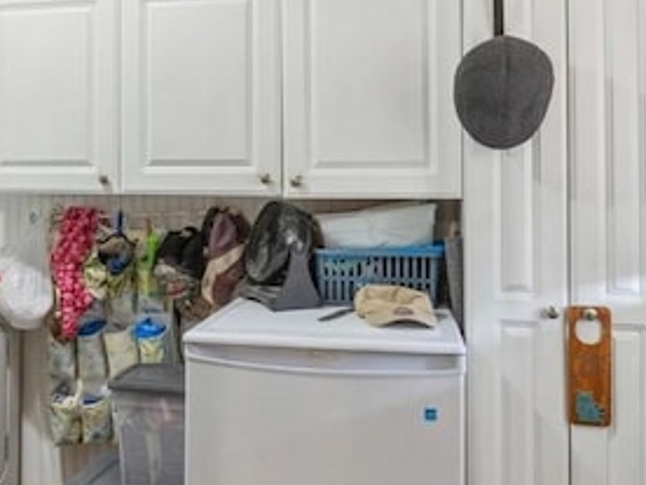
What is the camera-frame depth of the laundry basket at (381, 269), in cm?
195.0
